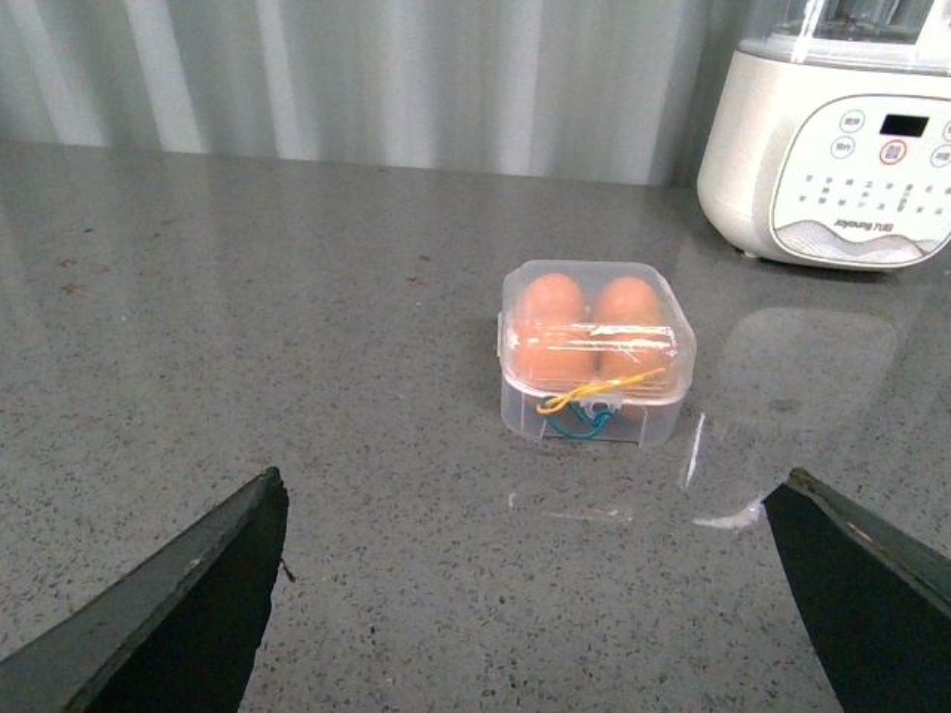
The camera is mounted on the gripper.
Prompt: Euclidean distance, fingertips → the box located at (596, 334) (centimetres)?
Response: 20.9

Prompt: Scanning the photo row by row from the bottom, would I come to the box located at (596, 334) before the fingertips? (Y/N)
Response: N

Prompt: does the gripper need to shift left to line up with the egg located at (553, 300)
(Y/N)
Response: N

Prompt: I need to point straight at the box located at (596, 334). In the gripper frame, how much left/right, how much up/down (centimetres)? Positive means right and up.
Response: 5.3, -6.7

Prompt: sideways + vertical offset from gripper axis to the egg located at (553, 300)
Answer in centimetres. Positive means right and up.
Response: 3.5, -6.5

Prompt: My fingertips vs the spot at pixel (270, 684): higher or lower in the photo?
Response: higher

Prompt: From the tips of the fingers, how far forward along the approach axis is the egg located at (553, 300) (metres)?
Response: 0.227

